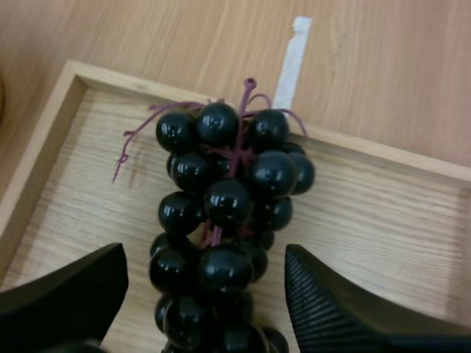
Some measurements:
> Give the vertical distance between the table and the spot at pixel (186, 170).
46 millimetres
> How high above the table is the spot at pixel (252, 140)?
43 millimetres
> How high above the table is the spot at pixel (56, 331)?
92 millimetres
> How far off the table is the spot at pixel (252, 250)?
47 millimetres
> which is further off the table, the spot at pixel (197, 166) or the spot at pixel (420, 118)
the spot at pixel (197, 166)
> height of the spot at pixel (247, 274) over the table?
62 millimetres
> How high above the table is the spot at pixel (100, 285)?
71 millimetres
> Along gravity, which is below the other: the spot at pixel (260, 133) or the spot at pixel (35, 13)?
the spot at pixel (35, 13)
